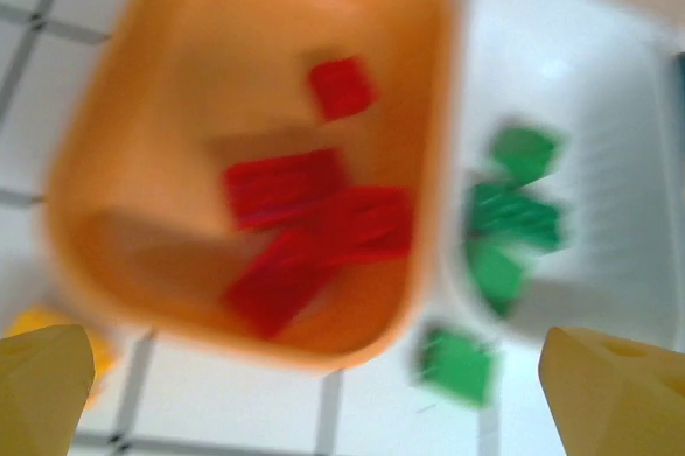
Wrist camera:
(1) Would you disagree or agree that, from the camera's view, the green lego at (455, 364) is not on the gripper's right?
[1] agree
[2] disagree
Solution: [2] disagree
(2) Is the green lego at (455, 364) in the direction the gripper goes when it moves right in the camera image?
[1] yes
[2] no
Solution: [1] yes
